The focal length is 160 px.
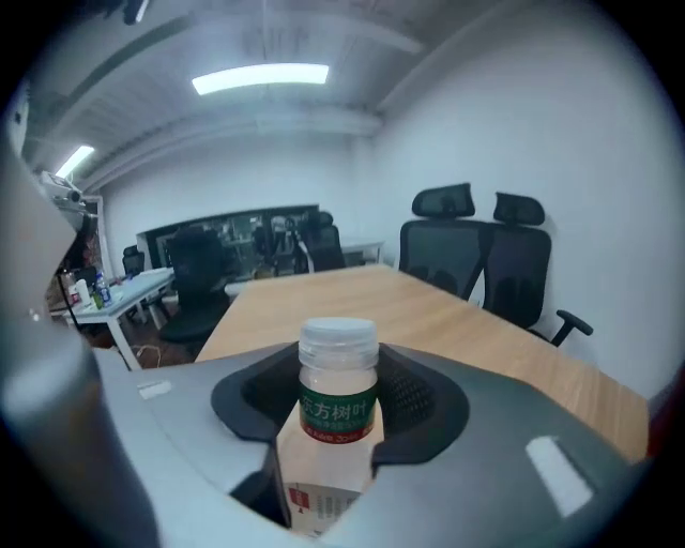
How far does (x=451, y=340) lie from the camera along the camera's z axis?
28.9 cm

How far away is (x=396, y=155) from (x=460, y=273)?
149.6 centimetres

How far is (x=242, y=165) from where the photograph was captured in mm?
1770

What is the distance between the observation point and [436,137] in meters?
0.937

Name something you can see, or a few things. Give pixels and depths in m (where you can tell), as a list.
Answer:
- chairs (476, 262): 0.514 m
- bottle (337, 395)

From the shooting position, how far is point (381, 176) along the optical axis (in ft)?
5.833

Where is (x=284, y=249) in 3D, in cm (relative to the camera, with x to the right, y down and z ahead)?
(-98.6, -34.9, 254.4)

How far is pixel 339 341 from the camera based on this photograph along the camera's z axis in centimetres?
7.4

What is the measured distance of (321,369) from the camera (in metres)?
0.074

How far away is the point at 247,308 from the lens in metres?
0.462

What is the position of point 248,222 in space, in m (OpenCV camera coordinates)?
(-1.474, -0.759, 2.230)

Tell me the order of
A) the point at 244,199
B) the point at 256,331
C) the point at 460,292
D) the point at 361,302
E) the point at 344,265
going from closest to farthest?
the point at 256,331 < the point at 361,302 < the point at 460,292 < the point at 344,265 < the point at 244,199

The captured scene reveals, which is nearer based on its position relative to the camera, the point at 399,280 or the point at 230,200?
the point at 399,280

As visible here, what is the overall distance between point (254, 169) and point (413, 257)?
7.603 ft

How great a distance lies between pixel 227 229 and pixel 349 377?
286.4cm

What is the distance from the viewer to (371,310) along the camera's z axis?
17.18 inches

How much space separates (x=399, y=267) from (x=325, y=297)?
488mm

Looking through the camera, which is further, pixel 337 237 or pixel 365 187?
pixel 365 187
